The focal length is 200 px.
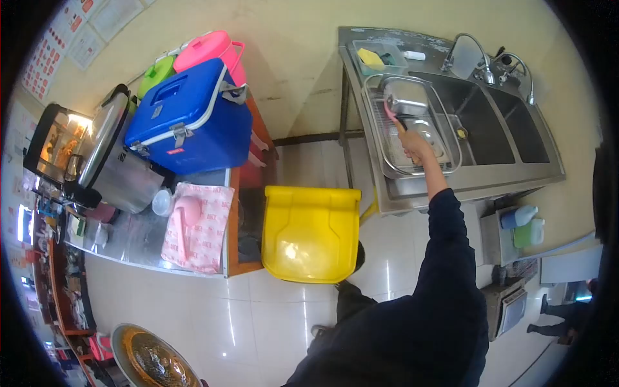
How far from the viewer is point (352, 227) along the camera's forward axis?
0.743 meters

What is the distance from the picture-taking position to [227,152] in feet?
1.697

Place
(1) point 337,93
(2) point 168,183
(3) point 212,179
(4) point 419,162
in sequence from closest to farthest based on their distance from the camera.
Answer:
1. (4) point 419,162
2. (3) point 212,179
3. (2) point 168,183
4. (1) point 337,93

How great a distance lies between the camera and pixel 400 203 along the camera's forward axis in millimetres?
493

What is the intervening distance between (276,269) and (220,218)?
0.339m

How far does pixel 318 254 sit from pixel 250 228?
2.086ft

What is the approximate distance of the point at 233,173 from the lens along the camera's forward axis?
63.1 cm

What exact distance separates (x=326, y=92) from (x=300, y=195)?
62.6 centimetres

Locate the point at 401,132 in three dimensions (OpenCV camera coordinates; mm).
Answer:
(248, -152, 454)

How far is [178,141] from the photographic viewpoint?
1.179 feet

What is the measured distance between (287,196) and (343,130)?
0.708 metres

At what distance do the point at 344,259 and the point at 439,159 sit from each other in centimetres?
49.0

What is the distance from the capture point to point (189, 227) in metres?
0.556

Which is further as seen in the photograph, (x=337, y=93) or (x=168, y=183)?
(x=337, y=93)

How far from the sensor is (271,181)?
1345 mm

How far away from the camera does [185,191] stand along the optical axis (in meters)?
0.603

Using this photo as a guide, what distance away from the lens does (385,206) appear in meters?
0.487

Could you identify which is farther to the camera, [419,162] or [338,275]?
[338,275]

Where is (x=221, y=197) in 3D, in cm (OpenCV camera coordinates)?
(-25.0, 1.6, 56.4)

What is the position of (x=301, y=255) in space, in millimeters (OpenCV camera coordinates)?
(-14, 241, 737)

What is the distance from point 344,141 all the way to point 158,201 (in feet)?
3.820

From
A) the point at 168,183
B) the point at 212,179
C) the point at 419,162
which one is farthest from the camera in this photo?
the point at 168,183
